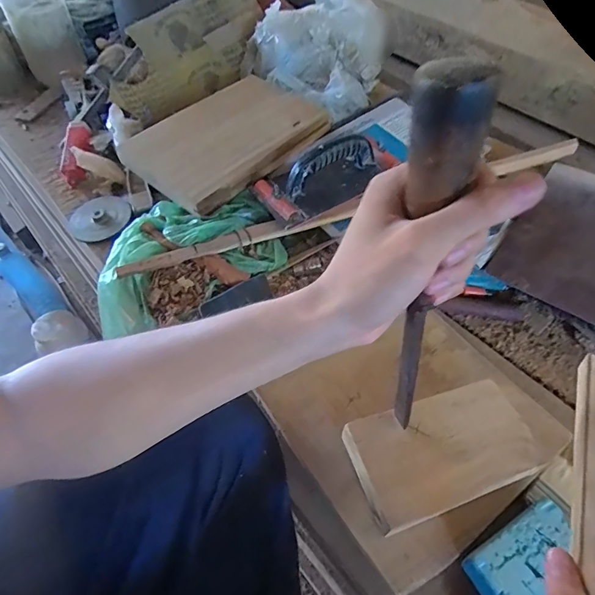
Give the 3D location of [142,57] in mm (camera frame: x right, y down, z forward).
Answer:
(-294, -453, 761)

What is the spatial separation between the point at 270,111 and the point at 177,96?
0.818ft

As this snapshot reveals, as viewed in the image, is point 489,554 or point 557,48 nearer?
point 489,554

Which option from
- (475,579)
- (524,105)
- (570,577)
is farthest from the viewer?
(524,105)

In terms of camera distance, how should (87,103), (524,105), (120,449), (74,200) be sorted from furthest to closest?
1. (524,105)
2. (87,103)
3. (74,200)
4. (120,449)

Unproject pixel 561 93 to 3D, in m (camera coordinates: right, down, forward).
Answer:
(0.558, -0.432, 0.854)

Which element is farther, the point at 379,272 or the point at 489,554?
the point at 489,554

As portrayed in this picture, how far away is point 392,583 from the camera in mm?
333

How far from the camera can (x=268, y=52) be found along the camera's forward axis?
74.1cm

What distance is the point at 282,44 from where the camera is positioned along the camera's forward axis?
0.728 meters

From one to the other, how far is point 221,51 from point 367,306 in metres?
0.787

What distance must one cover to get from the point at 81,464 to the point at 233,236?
34.0 centimetres

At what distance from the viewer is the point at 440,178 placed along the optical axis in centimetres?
18.8

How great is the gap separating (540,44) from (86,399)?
120.2 centimetres

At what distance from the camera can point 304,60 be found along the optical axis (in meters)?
0.740

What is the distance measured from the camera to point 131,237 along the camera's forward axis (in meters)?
0.561

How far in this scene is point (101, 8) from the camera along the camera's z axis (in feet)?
2.967

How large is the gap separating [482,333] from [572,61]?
77.3 centimetres

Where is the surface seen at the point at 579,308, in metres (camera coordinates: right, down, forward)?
(0.339, 0.014, 0.484)

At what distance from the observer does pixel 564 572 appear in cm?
22.6

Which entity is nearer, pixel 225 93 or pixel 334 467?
pixel 334 467

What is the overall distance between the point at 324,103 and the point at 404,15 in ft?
2.057

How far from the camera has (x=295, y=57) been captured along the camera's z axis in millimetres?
737
